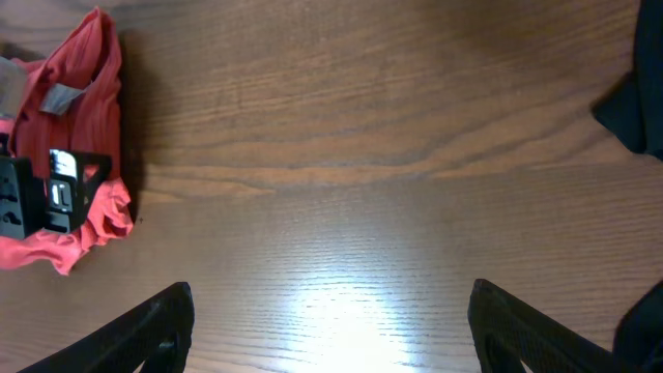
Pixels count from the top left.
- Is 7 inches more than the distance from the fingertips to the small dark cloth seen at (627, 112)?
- nope
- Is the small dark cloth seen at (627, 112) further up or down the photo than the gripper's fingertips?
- up
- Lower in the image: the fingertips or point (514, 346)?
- point (514, 346)
